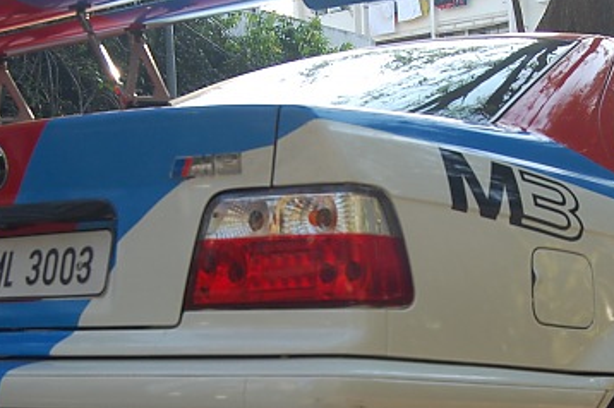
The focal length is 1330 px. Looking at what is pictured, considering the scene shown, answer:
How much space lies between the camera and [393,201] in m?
2.53

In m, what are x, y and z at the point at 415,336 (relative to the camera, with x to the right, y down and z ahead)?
(0.20, 0.25, 2.47)

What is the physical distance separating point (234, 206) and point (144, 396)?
15.9 inches

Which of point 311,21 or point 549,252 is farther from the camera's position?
point 311,21

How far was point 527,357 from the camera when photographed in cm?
267

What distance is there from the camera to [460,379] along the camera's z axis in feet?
8.24

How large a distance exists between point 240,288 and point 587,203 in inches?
35.0

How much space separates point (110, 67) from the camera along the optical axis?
390 cm

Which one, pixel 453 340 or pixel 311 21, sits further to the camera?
pixel 311 21

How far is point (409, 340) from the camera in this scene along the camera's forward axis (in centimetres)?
246

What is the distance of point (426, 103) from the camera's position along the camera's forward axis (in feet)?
10.5

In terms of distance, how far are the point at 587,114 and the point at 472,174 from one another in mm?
667

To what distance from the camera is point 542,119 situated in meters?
3.16

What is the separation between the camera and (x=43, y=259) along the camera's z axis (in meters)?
2.82

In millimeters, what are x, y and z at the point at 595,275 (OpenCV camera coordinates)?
(634, 155, 2898)

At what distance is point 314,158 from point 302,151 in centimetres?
3

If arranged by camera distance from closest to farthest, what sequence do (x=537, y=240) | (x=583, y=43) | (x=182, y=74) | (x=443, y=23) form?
(x=537, y=240) → (x=583, y=43) → (x=182, y=74) → (x=443, y=23)

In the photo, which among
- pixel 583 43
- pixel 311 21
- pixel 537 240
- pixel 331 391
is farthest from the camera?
pixel 311 21

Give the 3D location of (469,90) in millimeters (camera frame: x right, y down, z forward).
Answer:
(396, -278, 3272)

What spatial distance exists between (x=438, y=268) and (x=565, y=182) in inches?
21.9

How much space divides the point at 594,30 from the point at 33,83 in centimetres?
776

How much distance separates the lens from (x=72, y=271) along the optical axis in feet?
9.07

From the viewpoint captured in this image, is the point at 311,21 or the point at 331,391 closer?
the point at 331,391
